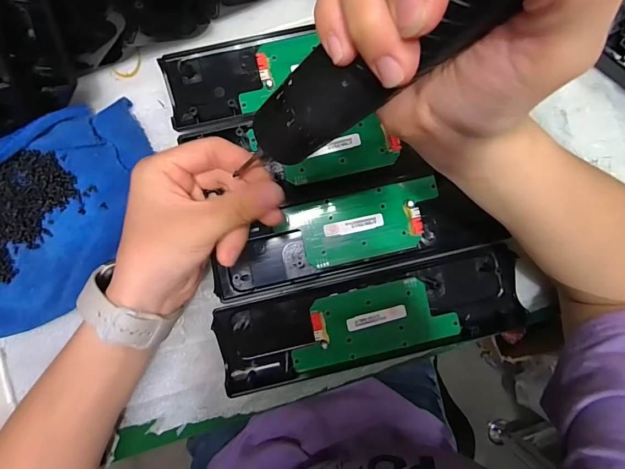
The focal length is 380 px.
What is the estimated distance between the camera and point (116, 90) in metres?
0.314

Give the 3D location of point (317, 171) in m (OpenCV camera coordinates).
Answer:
(0.004, -0.051, 0.308)

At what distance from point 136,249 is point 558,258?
0.254 meters

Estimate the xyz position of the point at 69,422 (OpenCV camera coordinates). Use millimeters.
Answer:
(-152, 117, 235)

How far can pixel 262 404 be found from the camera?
0.315 metres

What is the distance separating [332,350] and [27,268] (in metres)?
0.253

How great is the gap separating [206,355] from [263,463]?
173 millimetres

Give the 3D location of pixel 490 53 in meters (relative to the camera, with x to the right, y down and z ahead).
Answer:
(0.056, -0.057, 0.120)

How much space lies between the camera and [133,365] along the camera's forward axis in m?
0.250

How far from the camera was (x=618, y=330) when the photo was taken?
0.800ft

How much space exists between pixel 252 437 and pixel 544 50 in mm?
478

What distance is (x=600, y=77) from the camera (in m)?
0.331

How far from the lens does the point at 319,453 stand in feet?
1.251

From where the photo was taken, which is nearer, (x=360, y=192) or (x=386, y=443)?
(x=360, y=192)

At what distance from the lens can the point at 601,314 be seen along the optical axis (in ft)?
0.844

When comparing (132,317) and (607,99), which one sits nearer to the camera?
(132,317)

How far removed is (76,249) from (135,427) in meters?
0.153

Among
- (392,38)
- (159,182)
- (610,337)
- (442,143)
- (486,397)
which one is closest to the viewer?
(392,38)

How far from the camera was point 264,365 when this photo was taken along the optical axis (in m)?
0.308

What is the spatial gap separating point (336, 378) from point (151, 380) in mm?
151

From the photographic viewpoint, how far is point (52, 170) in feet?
0.986

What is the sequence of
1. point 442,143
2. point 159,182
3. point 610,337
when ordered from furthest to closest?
point 610,337
point 159,182
point 442,143

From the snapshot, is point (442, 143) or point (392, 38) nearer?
point (392, 38)
